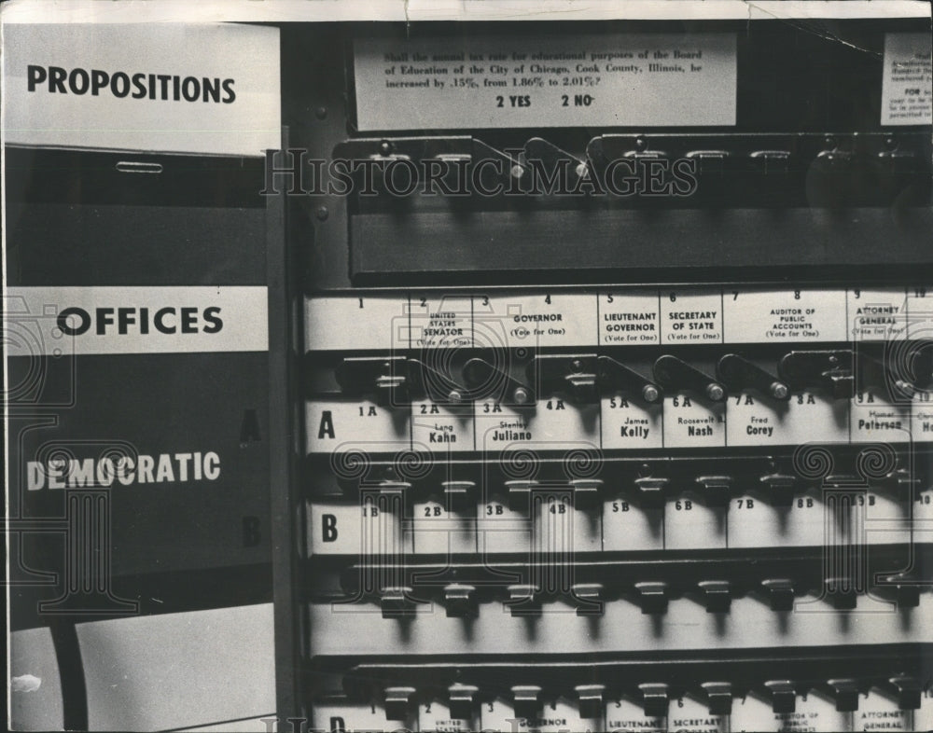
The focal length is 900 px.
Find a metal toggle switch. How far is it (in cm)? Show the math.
Position in the image: (376, 379)
Opposite edges: (337, 370), (410, 385)
Apparent span = √((410 - 337)² + (385 - 370)²) = 75 px
Real span ≈ 3.0 cm
Depth = focal length · real span / apparent span = 900 · 3.0 / 75 = 36.0 cm
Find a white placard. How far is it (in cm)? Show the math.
Position in the image: (547, 81)
Opposite edges: (356, 84), (734, 78)
Apparent span = √((734 - 356)² + (84 - 78)²) = 378 px
Real span ≈ 15.3 cm
Depth = focal length · real span / apparent span = 900 · 15.3 / 378 = 36.4 cm
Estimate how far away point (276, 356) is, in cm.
36.0
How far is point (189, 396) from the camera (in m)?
0.362
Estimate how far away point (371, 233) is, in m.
0.364
